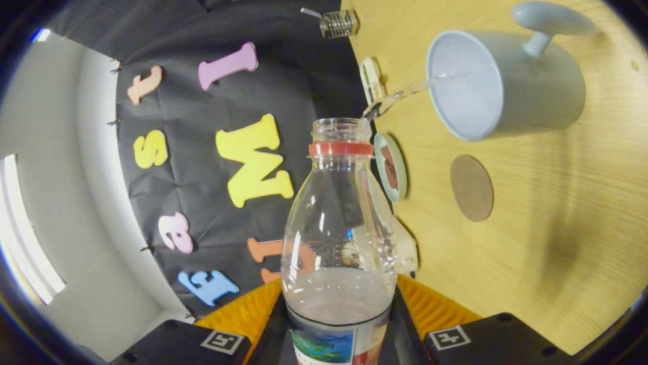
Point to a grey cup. (x=506, y=84)
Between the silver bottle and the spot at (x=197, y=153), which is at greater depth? There isn't a silver bottle in this view.
